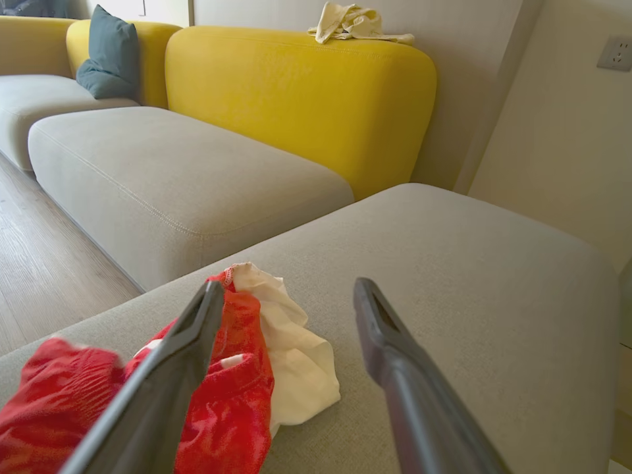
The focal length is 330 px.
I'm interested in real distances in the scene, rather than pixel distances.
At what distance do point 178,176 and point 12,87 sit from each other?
4.386ft

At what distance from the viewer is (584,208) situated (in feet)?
3.538

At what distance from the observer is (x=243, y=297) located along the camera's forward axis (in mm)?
251

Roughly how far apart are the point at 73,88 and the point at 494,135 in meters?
1.745

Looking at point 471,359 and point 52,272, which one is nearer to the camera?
point 471,359

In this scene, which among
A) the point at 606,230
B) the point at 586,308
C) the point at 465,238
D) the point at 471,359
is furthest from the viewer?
the point at 606,230

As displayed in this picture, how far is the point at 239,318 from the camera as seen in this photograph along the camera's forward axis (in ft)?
0.771

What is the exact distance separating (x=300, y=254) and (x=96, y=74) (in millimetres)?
1441

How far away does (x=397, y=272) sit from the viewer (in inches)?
18.86

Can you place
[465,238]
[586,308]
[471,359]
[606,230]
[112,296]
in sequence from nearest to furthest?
[471,359], [586,308], [465,238], [112,296], [606,230]

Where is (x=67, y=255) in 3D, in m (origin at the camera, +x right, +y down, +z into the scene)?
(-0.791, 0.059, 0.956)

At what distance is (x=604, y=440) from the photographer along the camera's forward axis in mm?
312

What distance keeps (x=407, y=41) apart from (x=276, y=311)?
0.885 m

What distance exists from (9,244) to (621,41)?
1896 millimetres

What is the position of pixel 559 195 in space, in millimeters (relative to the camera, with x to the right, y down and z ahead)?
(779, -132, 1104)

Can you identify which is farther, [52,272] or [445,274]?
[52,272]

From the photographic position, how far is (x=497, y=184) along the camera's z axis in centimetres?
119.9

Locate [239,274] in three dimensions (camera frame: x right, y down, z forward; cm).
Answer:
(-6.5, 3.2, 26.8)

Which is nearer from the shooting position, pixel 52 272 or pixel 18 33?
pixel 52 272

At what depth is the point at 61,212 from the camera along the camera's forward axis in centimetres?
114.4

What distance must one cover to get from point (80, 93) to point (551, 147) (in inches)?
69.82

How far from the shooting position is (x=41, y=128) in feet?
3.184

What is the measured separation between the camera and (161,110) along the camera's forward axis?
1141 mm
